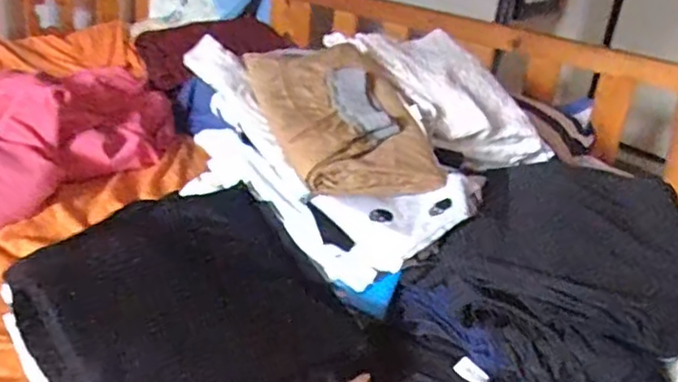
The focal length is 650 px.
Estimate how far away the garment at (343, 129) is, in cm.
66.3
